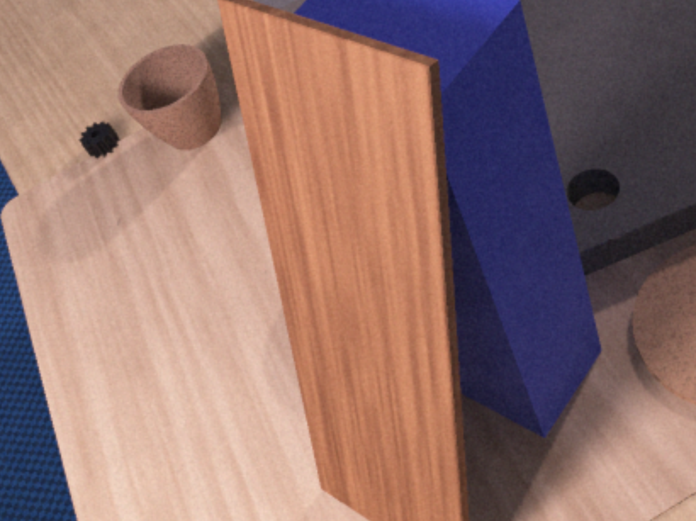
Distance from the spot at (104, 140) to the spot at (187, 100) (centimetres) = 8.2
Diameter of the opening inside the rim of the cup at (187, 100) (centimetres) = 5.2
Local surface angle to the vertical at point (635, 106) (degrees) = 90
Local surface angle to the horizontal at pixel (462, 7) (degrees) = 0
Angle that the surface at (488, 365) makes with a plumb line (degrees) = 0
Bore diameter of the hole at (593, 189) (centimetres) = 2.6
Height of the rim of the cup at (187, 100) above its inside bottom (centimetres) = 3.6
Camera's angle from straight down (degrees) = 41
